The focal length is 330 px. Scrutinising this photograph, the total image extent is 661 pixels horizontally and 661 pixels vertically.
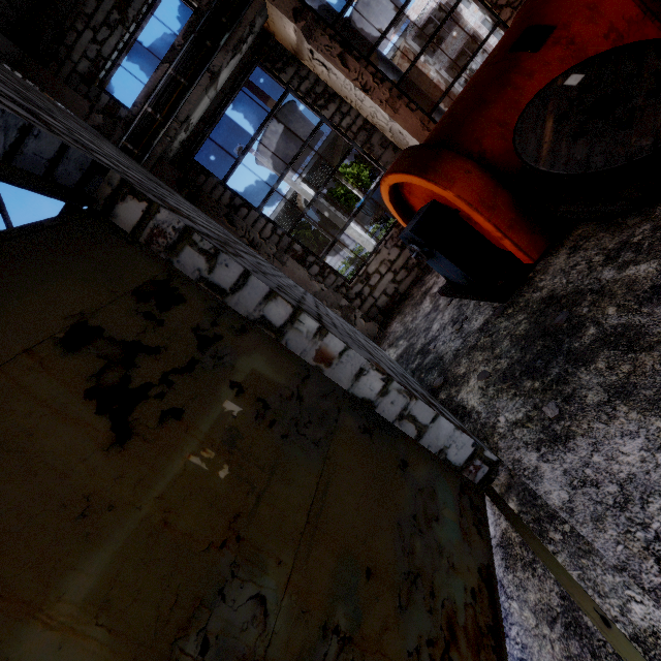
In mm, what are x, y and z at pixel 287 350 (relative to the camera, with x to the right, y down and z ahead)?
(-335, 158, 2586)

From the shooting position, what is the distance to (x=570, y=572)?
202 cm

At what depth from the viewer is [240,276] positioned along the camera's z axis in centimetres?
250

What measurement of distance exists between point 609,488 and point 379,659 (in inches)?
69.2

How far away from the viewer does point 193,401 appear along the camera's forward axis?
1881mm

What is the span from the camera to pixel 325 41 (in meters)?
7.23

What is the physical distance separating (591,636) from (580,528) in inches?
21.7

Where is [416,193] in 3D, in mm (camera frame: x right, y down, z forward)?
(1441, -2287, 5523)

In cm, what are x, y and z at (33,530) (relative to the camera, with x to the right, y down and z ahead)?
(-109, 73, 121)

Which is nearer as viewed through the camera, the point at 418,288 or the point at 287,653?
the point at 287,653

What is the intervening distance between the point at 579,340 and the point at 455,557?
90.1 inches

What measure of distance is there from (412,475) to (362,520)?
0.66 meters

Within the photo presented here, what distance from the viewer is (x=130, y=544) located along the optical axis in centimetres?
134

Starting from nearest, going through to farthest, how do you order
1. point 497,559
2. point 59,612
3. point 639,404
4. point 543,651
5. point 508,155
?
point 59,612, point 543,651, point 639,404, point 497,559, point 508,155

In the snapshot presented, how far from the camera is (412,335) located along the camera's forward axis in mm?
6734

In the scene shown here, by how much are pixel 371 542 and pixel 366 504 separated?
0.21m

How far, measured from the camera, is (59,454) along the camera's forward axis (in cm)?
139

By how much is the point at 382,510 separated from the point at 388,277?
24.0 ft

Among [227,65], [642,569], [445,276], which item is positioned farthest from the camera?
[227,65]

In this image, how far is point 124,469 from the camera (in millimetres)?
1489

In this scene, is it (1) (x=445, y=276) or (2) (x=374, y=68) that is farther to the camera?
(2) (x=374, y=68)

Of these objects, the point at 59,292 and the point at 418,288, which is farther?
the point at 418,288

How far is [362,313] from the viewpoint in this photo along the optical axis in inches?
321
